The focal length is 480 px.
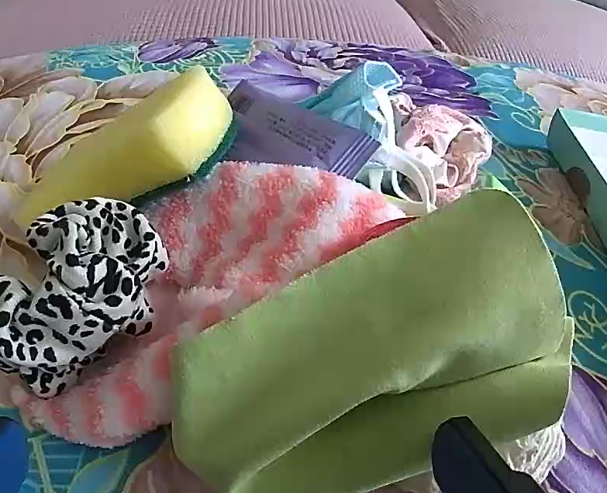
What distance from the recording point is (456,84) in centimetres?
35.4

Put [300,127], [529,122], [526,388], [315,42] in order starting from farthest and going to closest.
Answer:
[315,42]
[529,122]
[300,127]
[526,388]

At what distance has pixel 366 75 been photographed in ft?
0.62

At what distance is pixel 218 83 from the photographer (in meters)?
0.33

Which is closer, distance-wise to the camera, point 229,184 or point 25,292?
point 25,292

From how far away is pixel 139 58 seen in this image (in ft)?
1.19

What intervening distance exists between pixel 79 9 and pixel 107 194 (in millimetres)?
469

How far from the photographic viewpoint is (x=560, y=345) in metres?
0.12

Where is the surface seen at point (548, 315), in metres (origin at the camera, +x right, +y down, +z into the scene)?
(0.063, 0.016, 0.110)

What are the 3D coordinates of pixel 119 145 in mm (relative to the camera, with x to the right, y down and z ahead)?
(-66, -38, 162)

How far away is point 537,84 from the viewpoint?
14.81 inches

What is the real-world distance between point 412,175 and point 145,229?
0.13 meters

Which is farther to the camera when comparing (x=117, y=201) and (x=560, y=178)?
(x=560, y=178)

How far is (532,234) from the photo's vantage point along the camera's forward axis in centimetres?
11.2

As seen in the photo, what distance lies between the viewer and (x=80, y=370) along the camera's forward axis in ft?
0.49

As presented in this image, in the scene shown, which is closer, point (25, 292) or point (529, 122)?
point (25, 292)

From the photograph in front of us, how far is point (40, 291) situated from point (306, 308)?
79mm

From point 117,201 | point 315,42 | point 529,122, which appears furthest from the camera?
point 315,42

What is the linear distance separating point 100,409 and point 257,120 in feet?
0.47

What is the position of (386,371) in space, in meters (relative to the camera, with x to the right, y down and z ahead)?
(0.020, 0.029, 0.109)

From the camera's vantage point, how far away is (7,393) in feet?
0.51

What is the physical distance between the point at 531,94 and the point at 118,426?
38.8cm

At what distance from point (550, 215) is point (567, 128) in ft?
0.22
